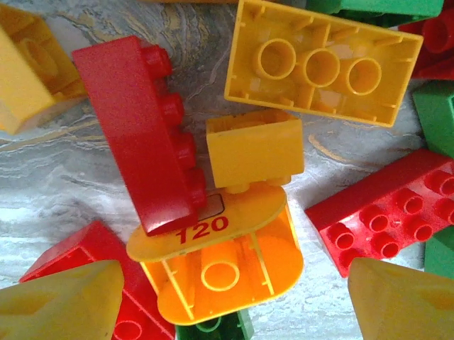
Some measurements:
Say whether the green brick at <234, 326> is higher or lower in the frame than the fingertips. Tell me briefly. The green brick at <234, 326> is lower in the frame.
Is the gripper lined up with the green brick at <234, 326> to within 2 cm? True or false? false
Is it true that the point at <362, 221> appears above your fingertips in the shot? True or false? True.
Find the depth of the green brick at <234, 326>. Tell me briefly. Somewhere near 12.8 cm.
